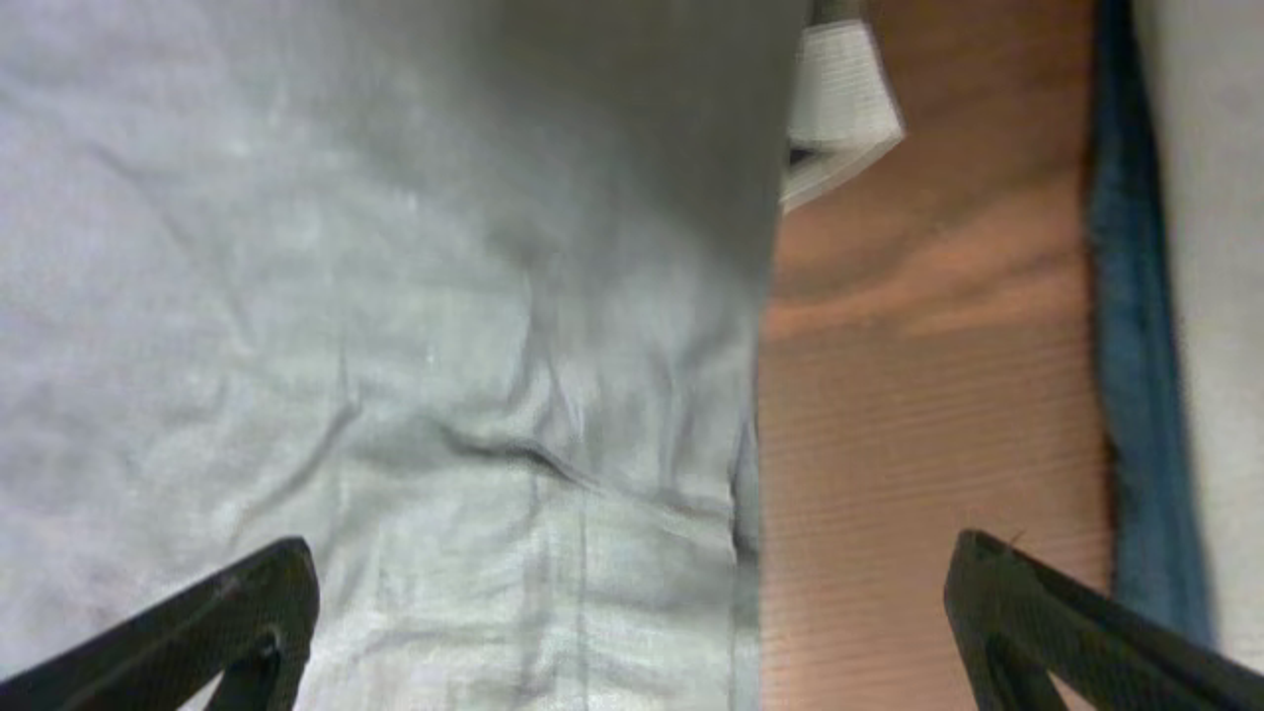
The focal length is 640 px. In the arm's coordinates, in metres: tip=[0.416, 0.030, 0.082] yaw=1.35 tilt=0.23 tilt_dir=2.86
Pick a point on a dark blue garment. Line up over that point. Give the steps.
Dark blue garment: at (1160, 579)
Spot straight below the gripper: (623, 410)
Error right in the picture ≈ 0.155 m
Error up in the picture ≈ -0.046 m
Picture right, in the arm's axes = (cos(yaw), sin(yaw)) = (cos(1.35), sin(1.35)) = (0.219, 0.976)
Picture up, in the arm's axes = (-sin(yaw), cos(yaw)) = (-0.976, 0.219)
Move = error right * picture right + error up * picture up = 0.155 * (0.219, 0.976) + (-0.046) * (-0.976, 0.219) = (0.079, 0.141) m
New position = tip + move = (0.416, 0.030) + (0.079, 0.141) = (0.495, 0.171) m
Length of the move = sqrt(0.079^2 + 0.141^2) = 0.162 m
Already lined up (within 0.02 m)? 0.162 >= 0.02, so no
